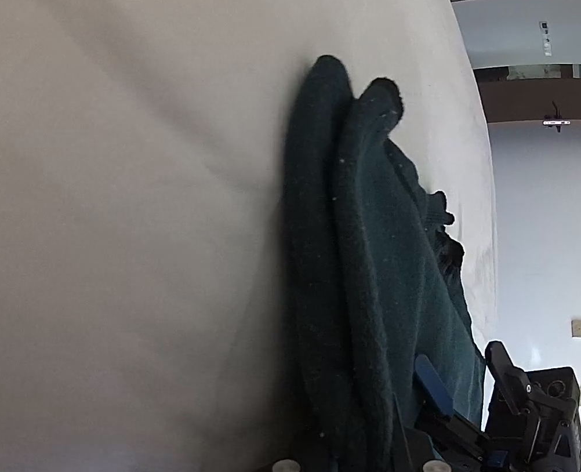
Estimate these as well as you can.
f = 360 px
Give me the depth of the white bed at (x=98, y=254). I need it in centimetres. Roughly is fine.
7 centimetres or so.
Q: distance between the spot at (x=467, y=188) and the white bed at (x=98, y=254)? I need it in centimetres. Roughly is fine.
They're about 60 centimetres apart.
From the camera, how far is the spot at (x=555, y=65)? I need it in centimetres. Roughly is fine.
About 265 centimetres.
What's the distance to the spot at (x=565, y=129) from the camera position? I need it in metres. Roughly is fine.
Looks like 1.75 metres.
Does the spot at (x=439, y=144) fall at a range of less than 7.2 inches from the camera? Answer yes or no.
no
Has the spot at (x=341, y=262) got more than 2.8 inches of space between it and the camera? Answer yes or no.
yes
